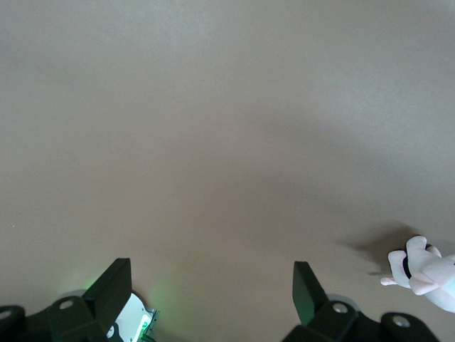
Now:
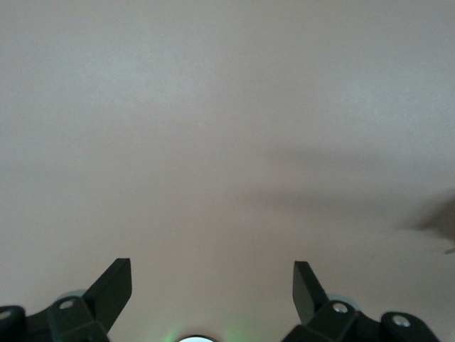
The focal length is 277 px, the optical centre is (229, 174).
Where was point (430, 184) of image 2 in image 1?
[380, 213]
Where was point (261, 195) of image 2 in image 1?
[221, 177]
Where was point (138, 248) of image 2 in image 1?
[83, 192]
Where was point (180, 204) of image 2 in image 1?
[137, 162]
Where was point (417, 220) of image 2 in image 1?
[357, 241]
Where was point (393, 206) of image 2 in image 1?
[341, 223]
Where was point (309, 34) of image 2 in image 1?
[322, 26]
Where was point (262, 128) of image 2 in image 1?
[242, 111]
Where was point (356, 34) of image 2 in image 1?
[369, 44]
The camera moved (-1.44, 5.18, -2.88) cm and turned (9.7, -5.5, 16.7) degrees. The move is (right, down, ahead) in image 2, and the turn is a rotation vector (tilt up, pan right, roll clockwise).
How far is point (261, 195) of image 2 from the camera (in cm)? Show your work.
Match in image 1: (221, 177)
Lens distortion: small
Corrected for the turn = (221, 177) rotated by (-9.7, 5.5, -16.7) degrees = (256, 222)
Disparity in y = 222 - 195 = 27 px
Pixels from centre = 222 - 174 = 48 px
Depth = (focal length * move down - pixels from centre * move ahead) / disparity = (277 * 5.18 - 48 * (-2.88)) / 27 = (1434.86 - (-138.24)) / 27 = 1573.1 / 27 = 58.3 cm
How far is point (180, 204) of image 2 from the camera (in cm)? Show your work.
Match in image 1: (137, 162)
Lens distortion: small
Corrected for the turn = (137, 162) rotated by (-9.7, 5.5, -16.7) degrees = (171, 231)
Disparity in y = 231 - 204 = 27 px
Pixels from centre = 231 - 174 = 57 px
Depth = (focal length * move down - pixels from centre * move ahead) / disparity = (277 * 5.18 - 57 * (-2.88)) / 27 = (1434.86 - (-164.16)) / 27 = 1599.02 / 27 = 59.2 cm
